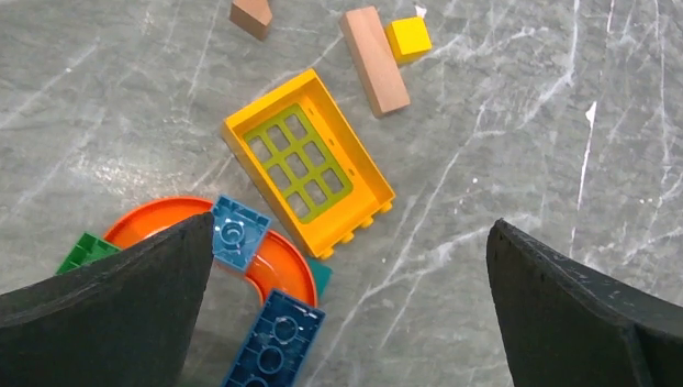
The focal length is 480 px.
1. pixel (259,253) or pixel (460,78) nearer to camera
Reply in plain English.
Out of pixel (259,253) and pixel (460,78), closest to the camera is pixel (259,253).
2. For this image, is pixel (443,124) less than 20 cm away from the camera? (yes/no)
no
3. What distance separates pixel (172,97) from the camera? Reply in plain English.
From the viewpoint of this photo, pixel (172,97) is 30 cm away.
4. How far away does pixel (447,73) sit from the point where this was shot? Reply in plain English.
From the lens, pixel (447,73) is about 36 cm away.
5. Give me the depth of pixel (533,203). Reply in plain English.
The camera depth at pixel (533,203) is 37 cm.
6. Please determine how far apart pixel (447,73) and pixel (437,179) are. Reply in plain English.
The vector from pixel (447,73) to pixel (437,179) has a length of 8 cm.
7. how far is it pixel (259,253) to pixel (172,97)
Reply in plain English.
Pixel (259,253) and pixel (172,97) are 11 cm apart.
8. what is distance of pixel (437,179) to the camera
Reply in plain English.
The camera's distance to pixel (437,179) comes out to 35 cm.
